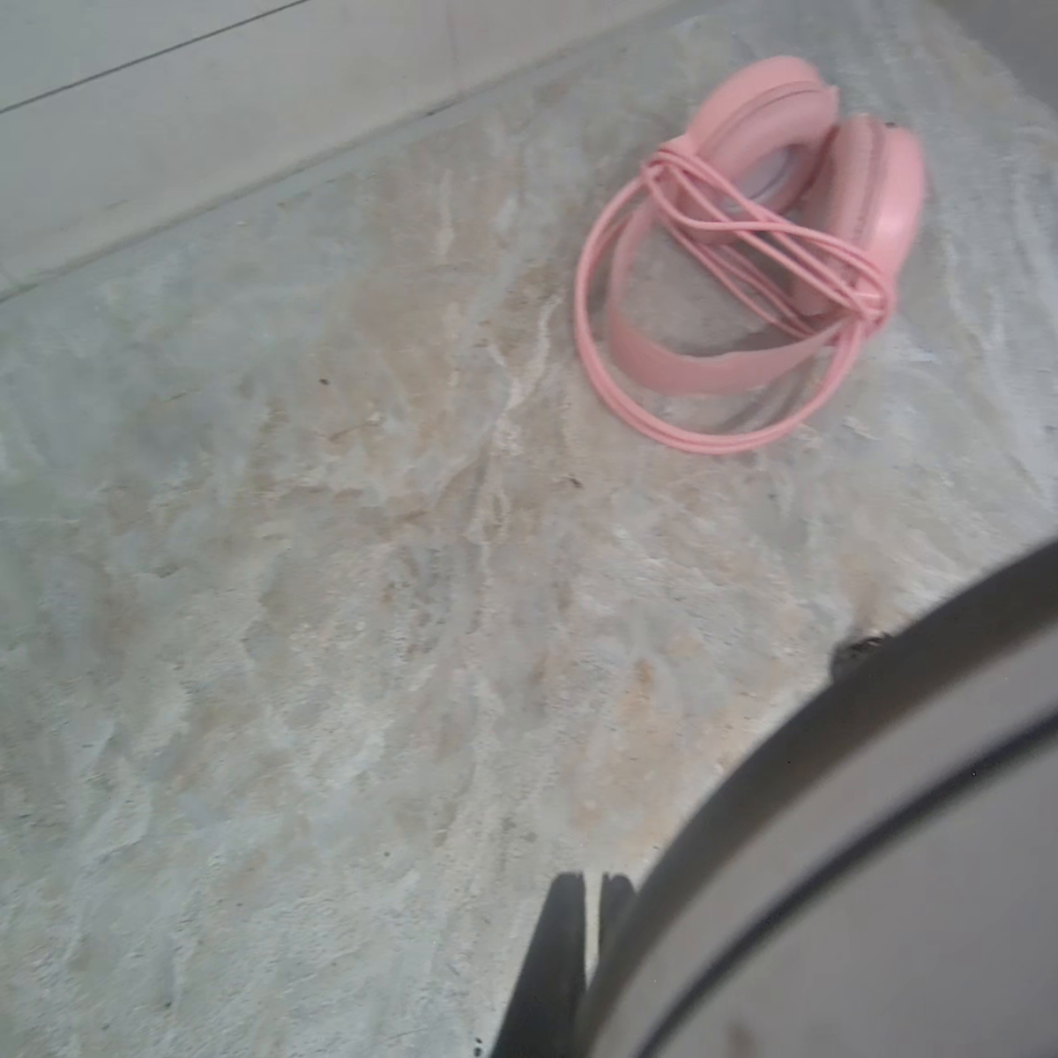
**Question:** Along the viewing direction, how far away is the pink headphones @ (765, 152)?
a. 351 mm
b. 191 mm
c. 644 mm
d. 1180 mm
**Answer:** a

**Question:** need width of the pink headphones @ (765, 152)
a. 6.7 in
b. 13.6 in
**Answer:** a

